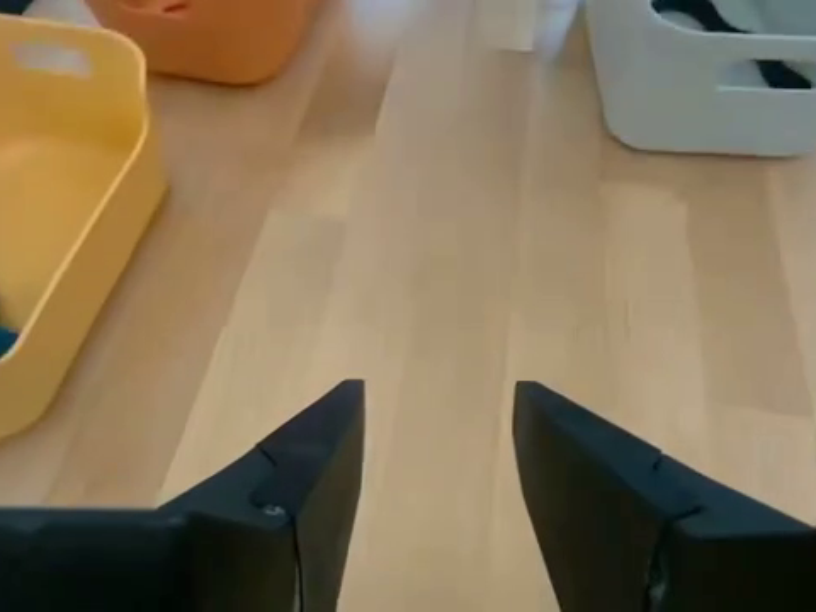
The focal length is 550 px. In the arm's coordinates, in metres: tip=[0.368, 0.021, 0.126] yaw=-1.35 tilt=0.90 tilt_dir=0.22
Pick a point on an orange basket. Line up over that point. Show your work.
Orange basket: at (223, 41)
Spot straight below the gripper: (409, 533)
Offset right in the picture ≈ -0.105 m
Offset up in the picture ≈ 0.268 m
Picture right, in the arm's axes = (cos(yaw), sin(yaw)) = (cos(-1.35), sin(-1.35)) = (0.219, -0.976)
Picture up, in the arm's axes = (-sin(yaw), cos(yaw)) = (0.976, 0.219)
Move = offset right × picture right + offset up × picture up = -0.105 × (0.219, -0.976) + 0.268 × (0.976, 0.219) = (0.239, 0.161) m
Goal = tip + move = (0.368, 0.021) + (0.239, 0.161) = (0.607, 0.182) m
Distance to move = √(0.239² + 0.161²) = 0.288 m
Lined up already (within 0.02 m)? 0.288 ≥ 0.02, so no
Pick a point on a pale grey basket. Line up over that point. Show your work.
Pale grey basket: at (691, 102)
Spot straight below the gripper: (409, 533)
Offset right in the picture ≈ 0.155 m
Offset up in the picture ≈ 0.208 m
Picture right, in the arm's axes = (cos(yaw), sin(yaw)) = (cos(-1.35), sin(-1.35)) = (0.219, -0.976)
Picture up, in the arm's axes = (-sin(yaw), cos(yaw)) = (0.976, 0.219)
Move = offset right × picture right + offset up × picture up = 0.155 × (0.219, -0.976) + 0.208 × (0.976, 0.219) = (0.237, -0.106) m
Goal = tip + move = (0.368, 0.021) + (0.237, -0.106) = (0.605, -0.085) m
Distance to move = √(0.237² + (-0.106)²) = 0.260 m
Lined up already (within 0.02 m)? 0.260 ≥ 0.02, so no
